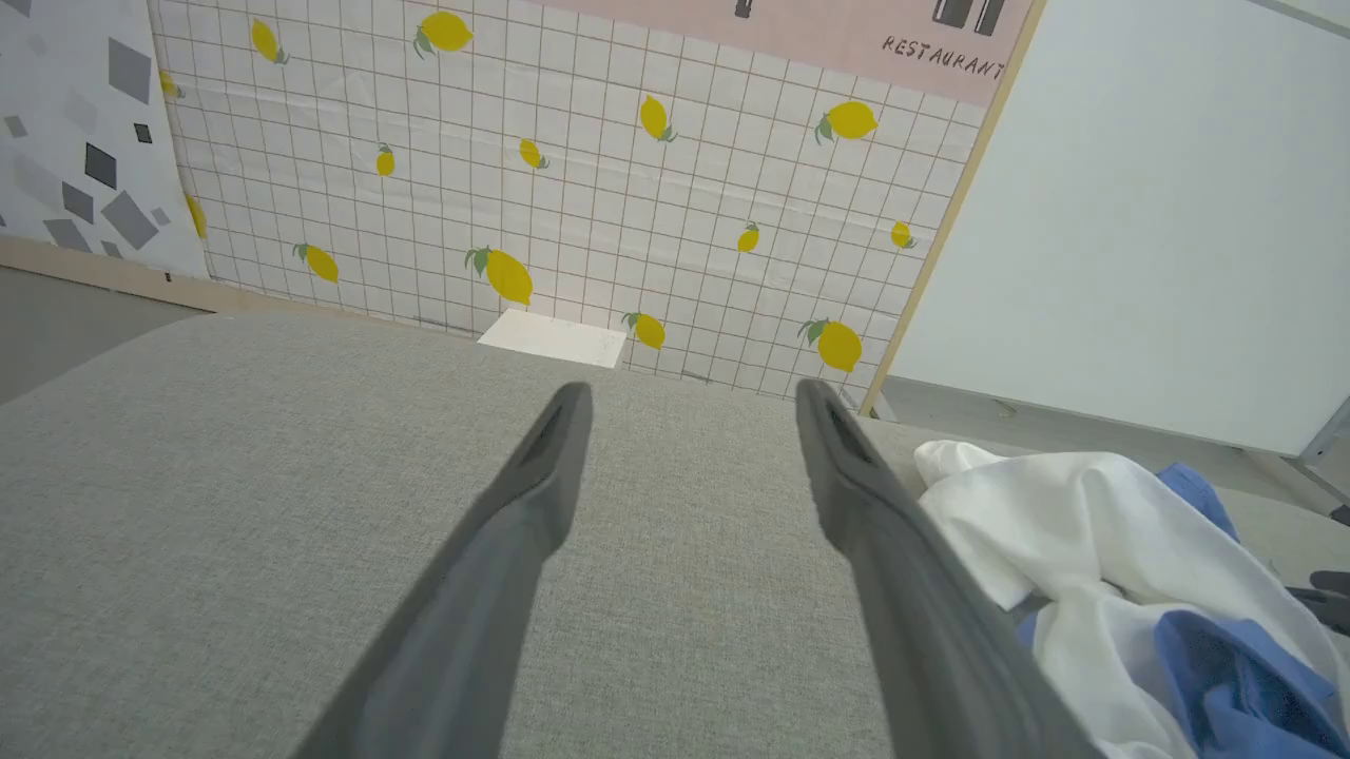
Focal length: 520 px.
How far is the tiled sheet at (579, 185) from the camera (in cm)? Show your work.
Physical span ~ 124.3 cm
Edges: (169, 101), (923, 256)
Span in the image = sqrt((923 - 169)**2 + (256 - 101)**2) = 770 px
Distance from the camera = focal length * physical span / span in the image = 520 * 124.3 / 770 = 83.9 cm
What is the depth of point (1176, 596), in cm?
22.2
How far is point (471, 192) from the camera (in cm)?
82.9
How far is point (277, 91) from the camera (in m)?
0.769
